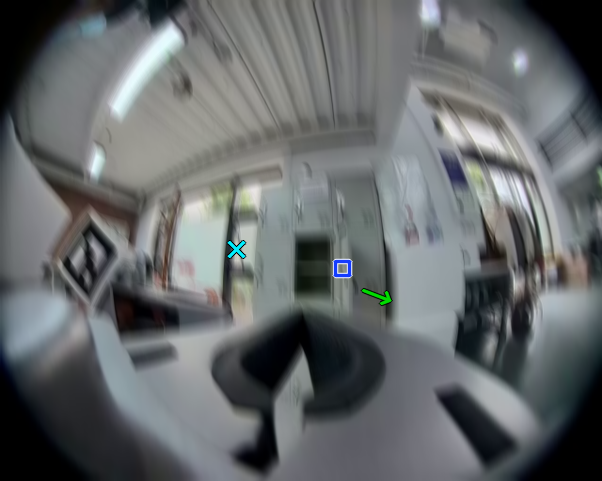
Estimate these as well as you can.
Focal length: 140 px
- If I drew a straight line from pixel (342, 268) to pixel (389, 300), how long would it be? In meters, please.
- 0.41 meters or so.
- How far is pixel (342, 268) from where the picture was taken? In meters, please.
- It's about 0.72 meters away.
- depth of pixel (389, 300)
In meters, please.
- The camera is 0.77 meters from pixel (389, 300).
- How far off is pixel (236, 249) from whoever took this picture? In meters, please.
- About 2.01 meters from the camera.
